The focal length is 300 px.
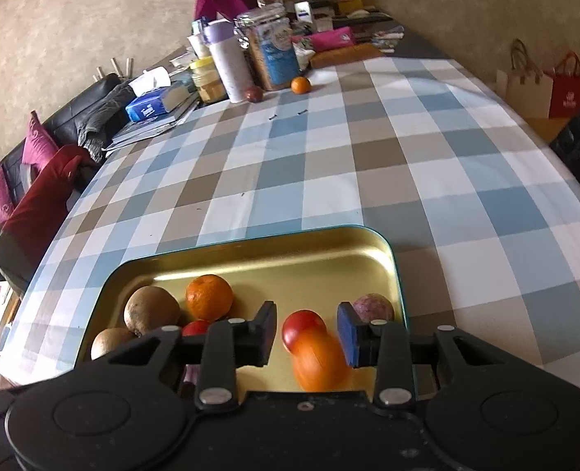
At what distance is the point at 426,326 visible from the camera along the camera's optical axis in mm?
208

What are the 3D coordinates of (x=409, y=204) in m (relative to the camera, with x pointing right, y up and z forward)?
(0.121, 0.032, 0.294)

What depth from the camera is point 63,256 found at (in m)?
0.442

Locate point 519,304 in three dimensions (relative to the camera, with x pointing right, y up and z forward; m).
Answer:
(0.181, -0.056, 0.189)

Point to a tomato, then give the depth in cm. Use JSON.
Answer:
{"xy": [304, 326], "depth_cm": 20.7}

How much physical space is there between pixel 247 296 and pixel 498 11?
1982 millimetres

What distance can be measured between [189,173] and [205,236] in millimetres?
169

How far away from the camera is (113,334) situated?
23.5cm

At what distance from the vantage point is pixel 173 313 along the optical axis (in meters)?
0.257

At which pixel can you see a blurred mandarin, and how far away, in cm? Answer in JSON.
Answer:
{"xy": [320, 359], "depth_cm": 16.8}

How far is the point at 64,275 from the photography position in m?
0.401

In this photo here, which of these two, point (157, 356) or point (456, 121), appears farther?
point (456, 121)

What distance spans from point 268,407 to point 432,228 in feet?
0.839

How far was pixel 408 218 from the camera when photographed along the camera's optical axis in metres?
0.283

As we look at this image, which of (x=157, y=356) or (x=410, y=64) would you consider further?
(x=410, y=64)

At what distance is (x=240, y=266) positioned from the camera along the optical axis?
293 mm

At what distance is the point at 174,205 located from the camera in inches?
16.52

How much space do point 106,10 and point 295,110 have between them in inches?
71.87

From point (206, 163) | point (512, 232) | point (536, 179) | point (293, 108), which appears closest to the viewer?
point (512, 232)
